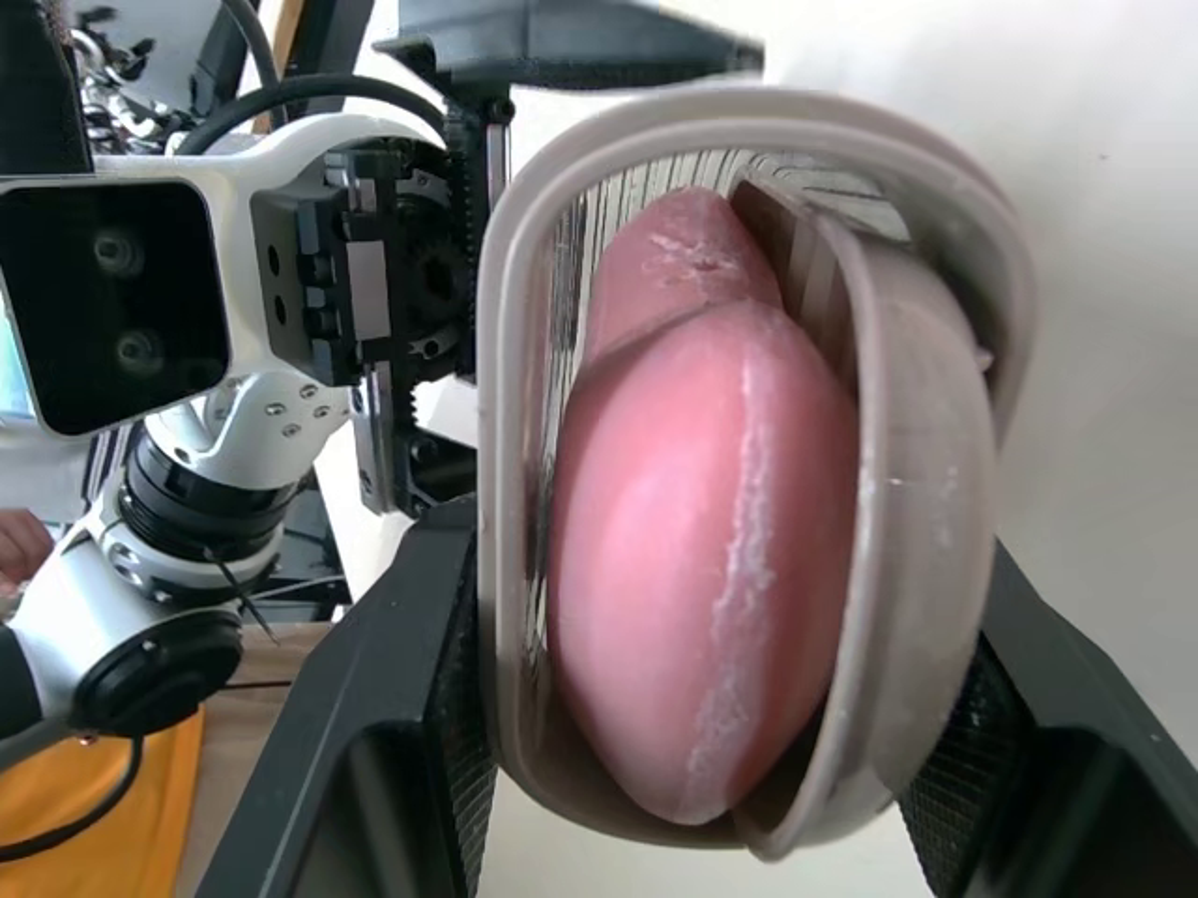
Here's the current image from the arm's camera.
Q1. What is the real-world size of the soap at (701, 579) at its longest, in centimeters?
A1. Approximately 5.7 cm

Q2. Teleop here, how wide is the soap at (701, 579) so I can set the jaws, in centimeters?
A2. Approximately 2.5 cm

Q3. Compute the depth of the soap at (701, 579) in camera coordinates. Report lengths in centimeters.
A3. Approximately 5.4 cm

